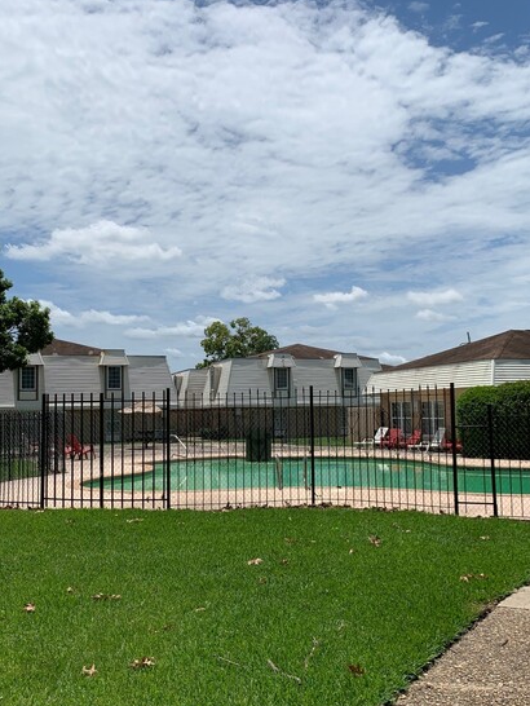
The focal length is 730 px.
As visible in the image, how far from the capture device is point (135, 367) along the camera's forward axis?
44.7m

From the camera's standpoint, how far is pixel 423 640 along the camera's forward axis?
5.16m

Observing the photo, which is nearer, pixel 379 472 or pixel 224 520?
pixel 224 520

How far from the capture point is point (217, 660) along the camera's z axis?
4.74 m

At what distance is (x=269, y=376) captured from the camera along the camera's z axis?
151ft

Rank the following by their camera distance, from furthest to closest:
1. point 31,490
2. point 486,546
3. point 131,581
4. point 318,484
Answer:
point 318,484, point 31,490, point 486,546, point 131,581

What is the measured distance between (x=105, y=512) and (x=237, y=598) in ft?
20.3

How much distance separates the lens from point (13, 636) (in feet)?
17.2

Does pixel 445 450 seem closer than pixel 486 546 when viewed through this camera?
No

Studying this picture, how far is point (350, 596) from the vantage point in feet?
20.8

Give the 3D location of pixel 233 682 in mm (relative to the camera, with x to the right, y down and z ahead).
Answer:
(-193, 2003, 4351)

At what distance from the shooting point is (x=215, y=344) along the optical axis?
71.8 meters

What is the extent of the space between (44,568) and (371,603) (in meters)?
3.60

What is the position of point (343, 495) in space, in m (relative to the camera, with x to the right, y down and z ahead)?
(1.72, 3.15, 15.90)

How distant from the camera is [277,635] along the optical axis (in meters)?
5.24

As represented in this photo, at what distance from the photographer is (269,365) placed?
45.8 metres

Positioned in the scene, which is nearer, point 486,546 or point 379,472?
point 486,546

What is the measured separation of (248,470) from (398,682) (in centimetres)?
2034

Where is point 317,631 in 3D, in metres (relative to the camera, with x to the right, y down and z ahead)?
(0.39, 2.07, 5.32)

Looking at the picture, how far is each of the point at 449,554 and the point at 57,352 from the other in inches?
1586

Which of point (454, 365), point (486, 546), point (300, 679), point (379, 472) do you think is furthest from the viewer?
point (454, 365)

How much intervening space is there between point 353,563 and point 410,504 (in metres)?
6.23

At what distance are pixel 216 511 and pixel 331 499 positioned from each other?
3.39m
